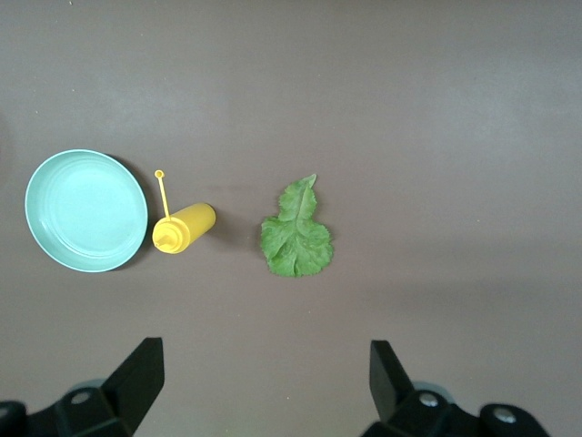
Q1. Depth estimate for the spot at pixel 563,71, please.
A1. 523mm

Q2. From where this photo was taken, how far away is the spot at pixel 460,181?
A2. 556mm

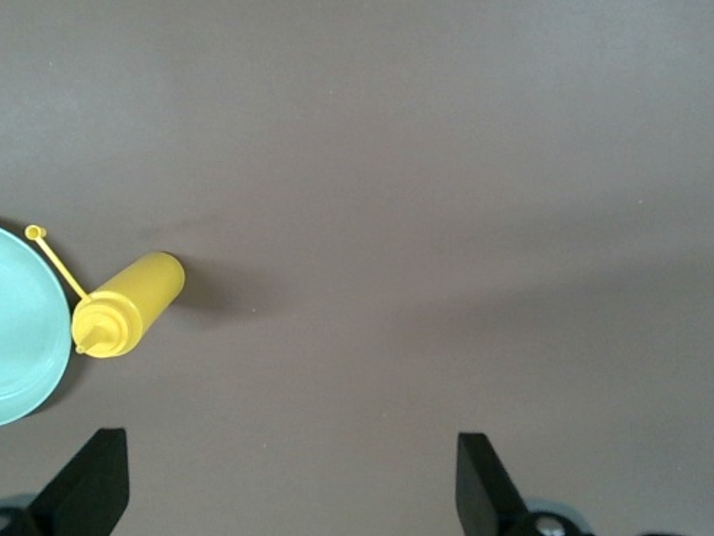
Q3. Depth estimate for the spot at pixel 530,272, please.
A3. 536mm

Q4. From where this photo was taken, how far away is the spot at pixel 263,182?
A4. 499mm

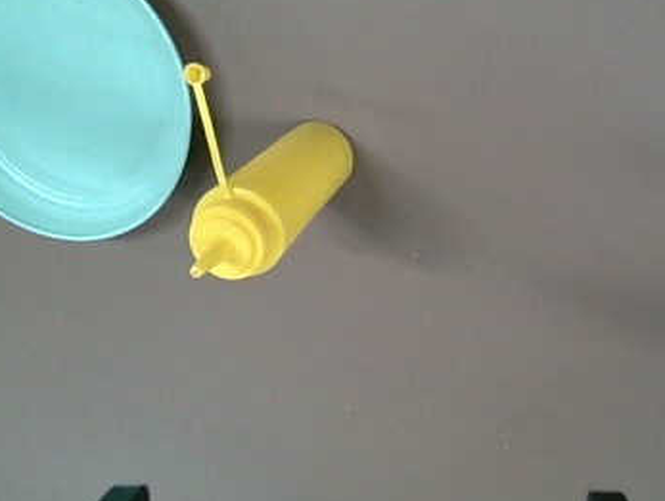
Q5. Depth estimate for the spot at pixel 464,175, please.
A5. 482mm

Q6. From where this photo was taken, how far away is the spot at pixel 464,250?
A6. 502mm

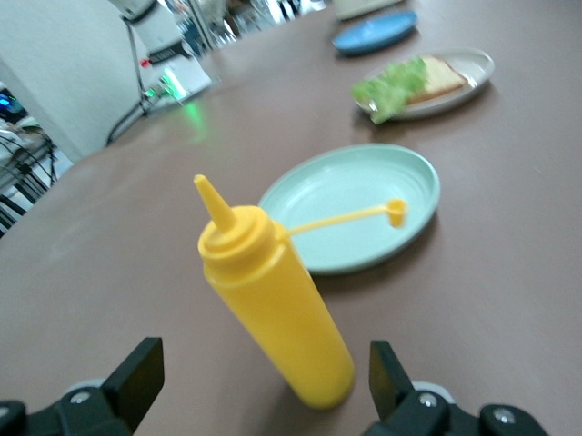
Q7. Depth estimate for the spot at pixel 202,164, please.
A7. 636mm

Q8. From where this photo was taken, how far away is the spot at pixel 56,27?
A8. 1047mm

